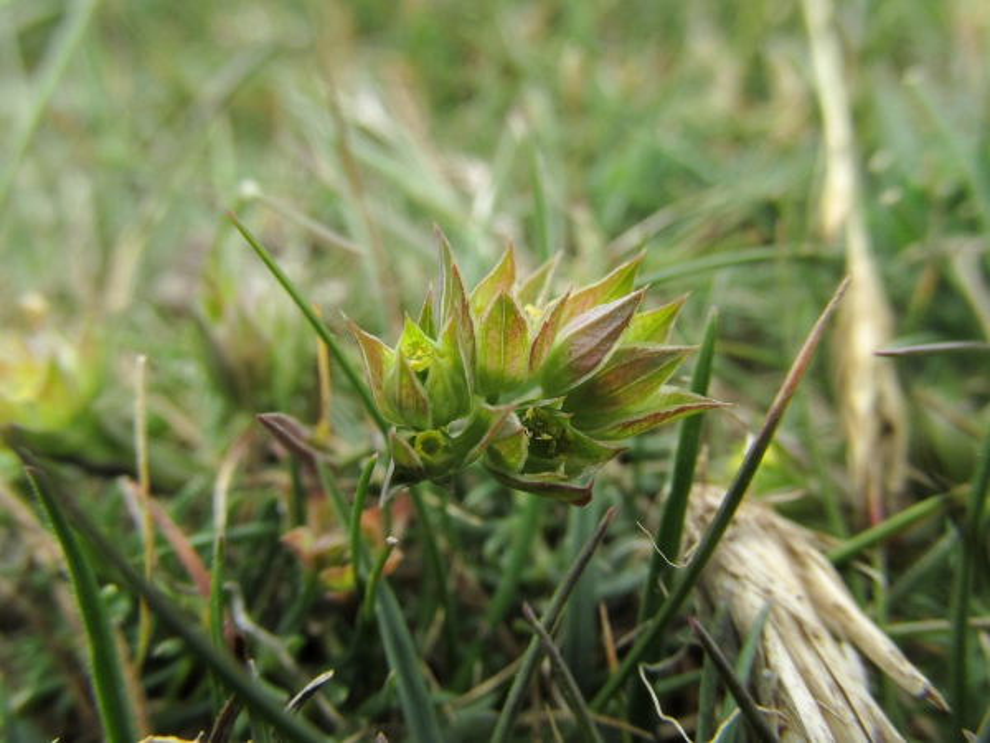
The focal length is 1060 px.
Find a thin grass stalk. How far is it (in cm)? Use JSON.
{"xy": [723, 509], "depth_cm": 4.1}
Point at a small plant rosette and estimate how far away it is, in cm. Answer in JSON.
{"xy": [527, 380], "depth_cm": 4.1}
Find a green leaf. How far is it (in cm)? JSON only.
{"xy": [655, 415], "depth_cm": 3.9}
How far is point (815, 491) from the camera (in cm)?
5.4
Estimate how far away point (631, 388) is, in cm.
4.0
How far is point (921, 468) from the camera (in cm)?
5.6
